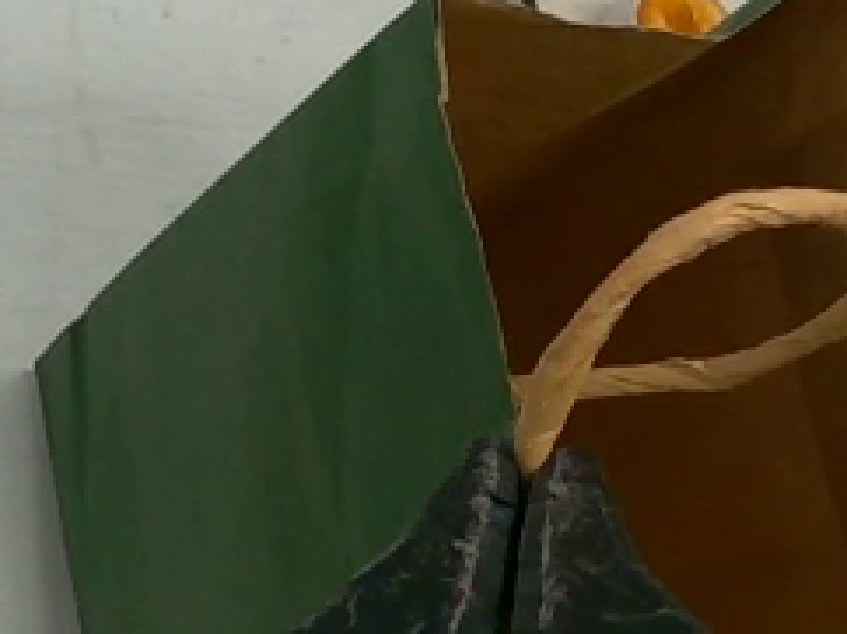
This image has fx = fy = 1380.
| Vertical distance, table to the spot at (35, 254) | 0.0 cm. |
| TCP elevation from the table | 31.4 cm. |
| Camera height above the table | 44.7 cm. |
